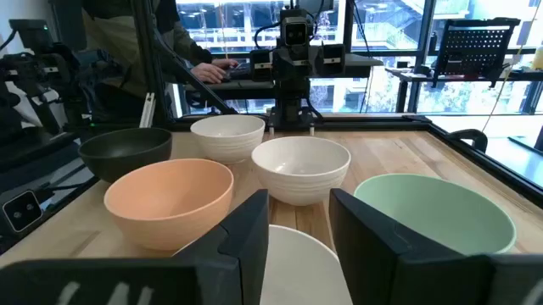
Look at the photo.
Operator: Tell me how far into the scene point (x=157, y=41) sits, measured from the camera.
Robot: I'd estimate 69.5 centimetres.
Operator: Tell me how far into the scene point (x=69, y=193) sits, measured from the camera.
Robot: I'd estimate 45.3 centimetres.
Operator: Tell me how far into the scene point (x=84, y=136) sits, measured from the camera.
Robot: I'd estimate 79.8 centimetres.
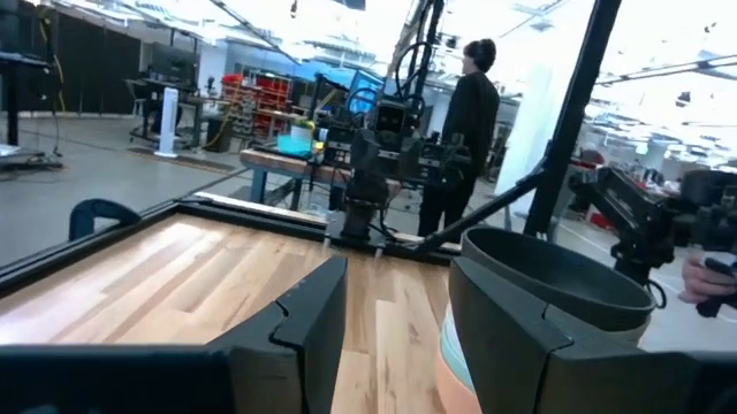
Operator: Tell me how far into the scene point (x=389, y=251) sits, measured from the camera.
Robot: I'd estimate 76.6 centimetres.
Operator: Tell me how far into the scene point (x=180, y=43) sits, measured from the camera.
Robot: I'd estimate 524.3 centimetres.
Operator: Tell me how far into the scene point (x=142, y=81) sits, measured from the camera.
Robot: I'd estimate 511.1 centimetres.
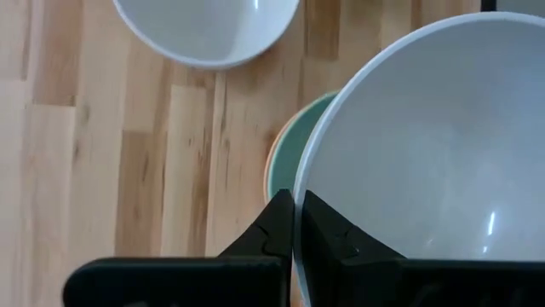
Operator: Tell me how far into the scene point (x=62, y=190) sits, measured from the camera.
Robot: I'd estimate 26.2 centimetres.
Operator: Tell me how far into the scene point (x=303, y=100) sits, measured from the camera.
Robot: I'd estimate 30.0 centimetres.
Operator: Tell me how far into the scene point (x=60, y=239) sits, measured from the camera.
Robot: I'd estimate 26.1 centimetres.
